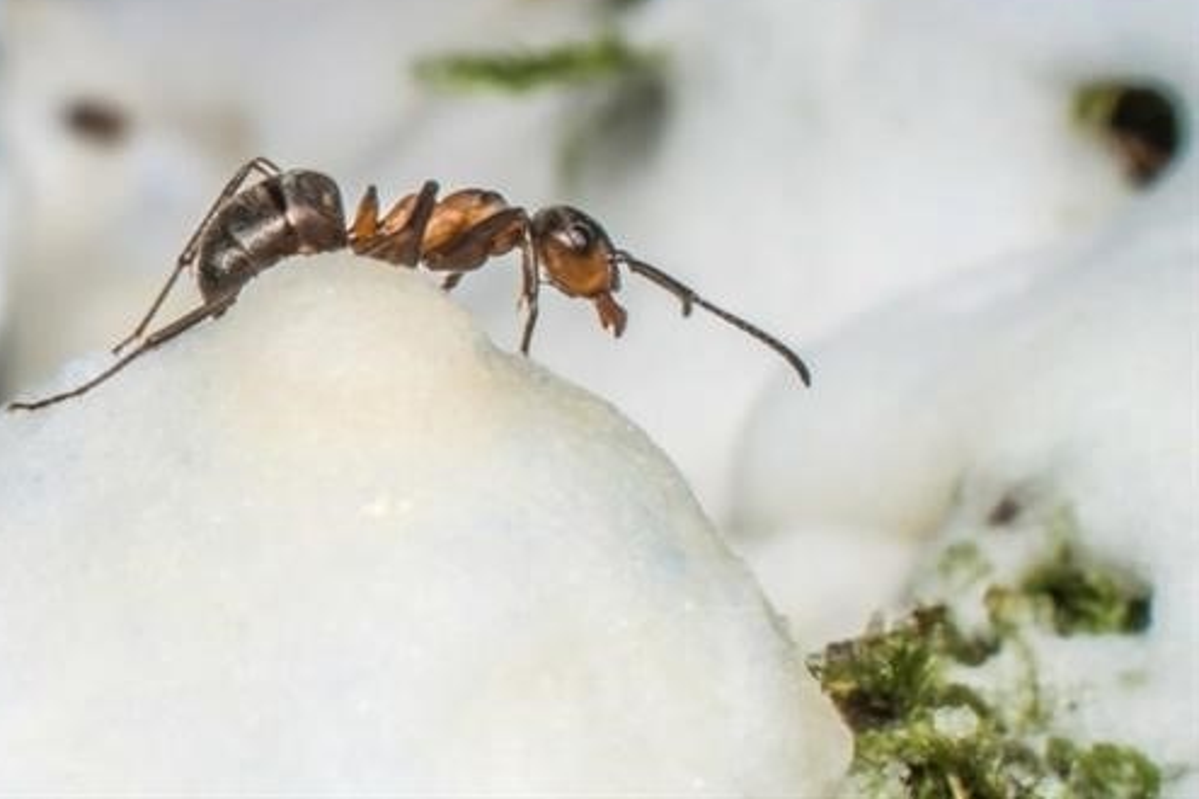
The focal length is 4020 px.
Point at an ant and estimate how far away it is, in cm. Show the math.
Position in the image: (396, 238)
Opposite edges: (10, 405), (802, 361)
Span in the image = sqrt((802 - 10)**2 + (405 - 361)**2) = 793 px
True span ~ 1.3 cm
Depth = focal length * true span / span in the image = 4020 * 1.3 / 793 = 6.6 cm
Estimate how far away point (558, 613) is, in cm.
5.6
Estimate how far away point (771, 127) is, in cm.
8.3
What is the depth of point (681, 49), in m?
0.086
